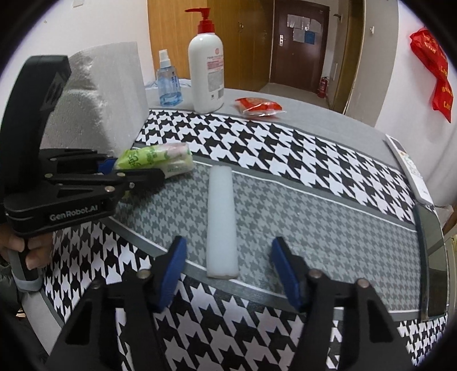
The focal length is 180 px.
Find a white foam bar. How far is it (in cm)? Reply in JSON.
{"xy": [221, 237], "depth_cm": 12.5}
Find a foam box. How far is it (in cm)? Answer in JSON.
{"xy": [100, 112], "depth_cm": 13.9}
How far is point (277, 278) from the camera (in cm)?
11.5
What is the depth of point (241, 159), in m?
0.200
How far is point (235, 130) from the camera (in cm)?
24.4
